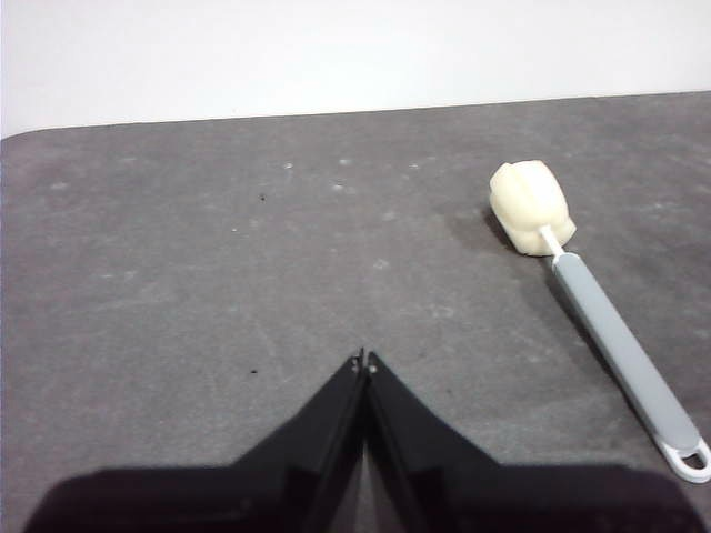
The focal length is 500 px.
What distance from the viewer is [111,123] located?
697 mm

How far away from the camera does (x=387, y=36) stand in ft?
2.28

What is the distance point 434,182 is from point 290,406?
1.061 ft

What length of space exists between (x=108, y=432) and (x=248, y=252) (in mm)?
183

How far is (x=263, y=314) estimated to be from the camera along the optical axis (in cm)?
34.2

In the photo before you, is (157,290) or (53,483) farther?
(157,290)

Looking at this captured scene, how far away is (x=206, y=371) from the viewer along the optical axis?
29.7 centimetres

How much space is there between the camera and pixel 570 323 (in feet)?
1.09

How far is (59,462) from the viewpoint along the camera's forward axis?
245mm

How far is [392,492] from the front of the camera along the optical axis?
87 mm

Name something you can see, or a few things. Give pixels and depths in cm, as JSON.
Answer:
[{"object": "cup brush", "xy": [606, 322], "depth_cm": 30.1}]

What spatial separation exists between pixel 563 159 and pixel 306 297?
0.38 metres

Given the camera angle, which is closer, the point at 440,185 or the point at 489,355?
the point at 489,355

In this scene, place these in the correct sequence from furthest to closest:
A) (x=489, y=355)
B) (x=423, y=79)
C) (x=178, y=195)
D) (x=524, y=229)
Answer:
(x=423, y=79) → (x=178, y=195) → (x=524, y=229) → (x=489, y=355)

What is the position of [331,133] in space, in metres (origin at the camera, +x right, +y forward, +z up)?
(-0.043, 0.663, 0.176)

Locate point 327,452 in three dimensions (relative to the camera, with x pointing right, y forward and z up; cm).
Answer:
(-0.6, 8.3, -3.0)

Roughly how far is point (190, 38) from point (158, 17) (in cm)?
4.3

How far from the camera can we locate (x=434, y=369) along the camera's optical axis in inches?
11.70
